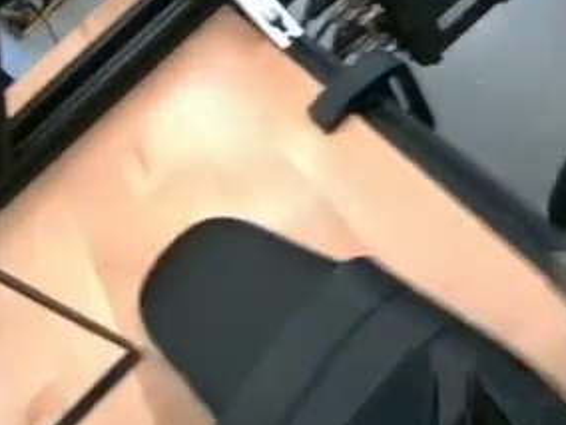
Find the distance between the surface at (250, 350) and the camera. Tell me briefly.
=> 29.0 centimetres or so.
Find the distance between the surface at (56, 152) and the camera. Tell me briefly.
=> 55.7 centimetres or so.
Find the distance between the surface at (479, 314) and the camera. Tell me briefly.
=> 26.5 centimetres or so.
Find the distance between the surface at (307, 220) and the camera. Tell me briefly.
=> 35.7 centimetres or so.
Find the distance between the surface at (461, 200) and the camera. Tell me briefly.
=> 30.6 centimetres or so.
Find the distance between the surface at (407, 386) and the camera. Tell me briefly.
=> 8.5 centimetres or so.
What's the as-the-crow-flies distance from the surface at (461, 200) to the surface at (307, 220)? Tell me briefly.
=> About 8.9 centimetres.
